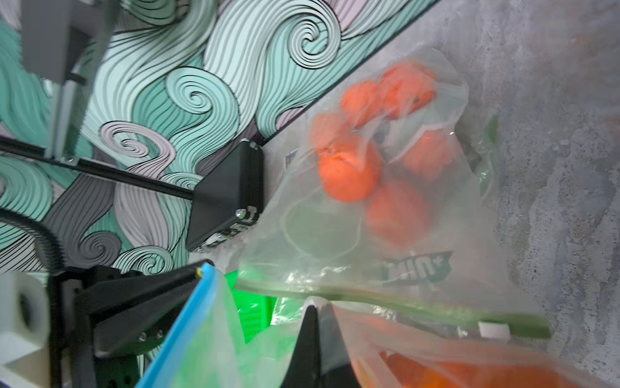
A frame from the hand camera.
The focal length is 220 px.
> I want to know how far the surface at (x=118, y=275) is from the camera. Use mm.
187 mm.
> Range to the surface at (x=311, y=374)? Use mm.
62 mm.
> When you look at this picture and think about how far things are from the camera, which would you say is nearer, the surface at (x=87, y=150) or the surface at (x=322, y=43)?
The surface at (x=322, y=43).
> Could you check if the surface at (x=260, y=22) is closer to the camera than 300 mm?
No.
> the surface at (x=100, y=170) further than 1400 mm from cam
No.
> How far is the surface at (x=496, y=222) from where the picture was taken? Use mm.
223 mm.
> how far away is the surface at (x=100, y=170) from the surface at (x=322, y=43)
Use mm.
733 mm.
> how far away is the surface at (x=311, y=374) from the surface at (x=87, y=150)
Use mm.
871 mm.
